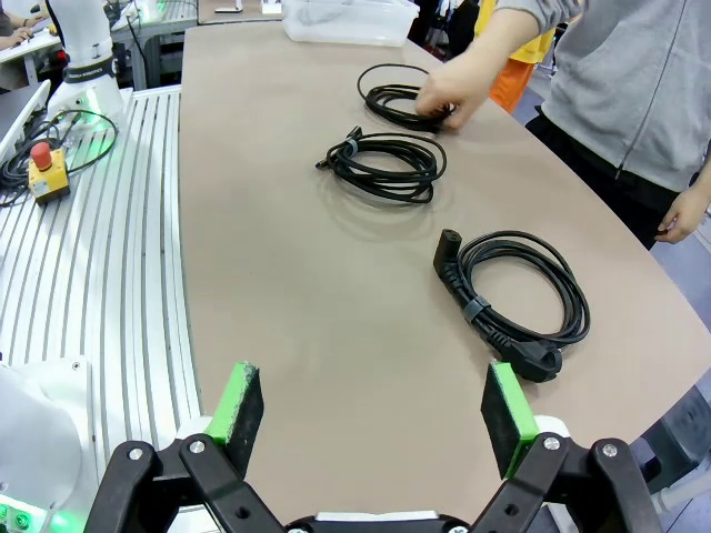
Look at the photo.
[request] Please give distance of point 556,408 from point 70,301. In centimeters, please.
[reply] ~59.4 cm
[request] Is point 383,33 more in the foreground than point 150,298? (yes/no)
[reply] no
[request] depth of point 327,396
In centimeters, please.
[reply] ~28.5 cm
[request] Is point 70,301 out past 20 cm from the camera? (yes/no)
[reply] yes
